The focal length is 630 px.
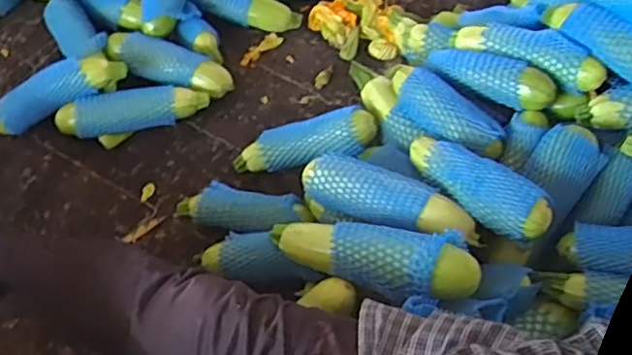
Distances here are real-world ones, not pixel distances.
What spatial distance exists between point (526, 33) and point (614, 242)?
0.324 metres

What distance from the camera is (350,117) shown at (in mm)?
937

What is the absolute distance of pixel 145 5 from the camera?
1.188 m

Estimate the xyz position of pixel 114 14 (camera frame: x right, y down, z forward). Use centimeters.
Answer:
(-36.7, -29.8, 115.3)

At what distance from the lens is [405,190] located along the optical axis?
0.798m

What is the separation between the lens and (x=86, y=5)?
115.3 cm

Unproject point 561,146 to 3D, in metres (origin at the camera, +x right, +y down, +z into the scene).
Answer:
(0.314, -0.039, 0.807)

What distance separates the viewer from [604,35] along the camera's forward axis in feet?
2.766

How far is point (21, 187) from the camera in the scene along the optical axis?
3.332ft

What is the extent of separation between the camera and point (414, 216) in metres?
0.785

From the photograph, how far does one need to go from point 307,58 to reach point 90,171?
43.5 centimetres

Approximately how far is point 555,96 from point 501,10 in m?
0.210

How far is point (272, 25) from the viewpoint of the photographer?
3.965ft

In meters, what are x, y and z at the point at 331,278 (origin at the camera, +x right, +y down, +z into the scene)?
(0.019, 0.119, 0.739)

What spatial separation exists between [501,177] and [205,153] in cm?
49.1

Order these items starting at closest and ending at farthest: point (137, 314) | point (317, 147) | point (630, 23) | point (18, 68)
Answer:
point (137, 314), point (630, 23), point (317, 147), point (18, 68)

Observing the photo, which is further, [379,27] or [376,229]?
[379,27]

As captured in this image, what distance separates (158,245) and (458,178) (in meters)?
0.447

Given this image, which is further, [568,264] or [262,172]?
[262,172]

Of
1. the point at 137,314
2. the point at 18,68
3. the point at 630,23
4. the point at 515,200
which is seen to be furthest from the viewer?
the point at 18,68

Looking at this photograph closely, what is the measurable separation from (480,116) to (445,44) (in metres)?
0.184

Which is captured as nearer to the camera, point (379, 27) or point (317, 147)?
point (317, 147)

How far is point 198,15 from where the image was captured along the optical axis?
114.3 centimetres
